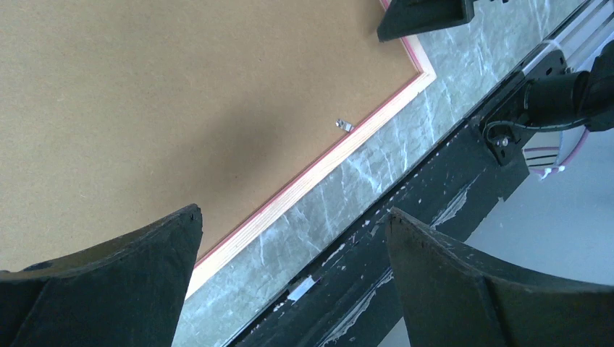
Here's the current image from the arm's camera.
Query: For alignment with the brown backing board at (175,99), what lateral step should the arm take? Reply in plain English.
Result: I need to move sideways to line up with the brown backing board at (175,99), and the move is 3.9 inches to the left.
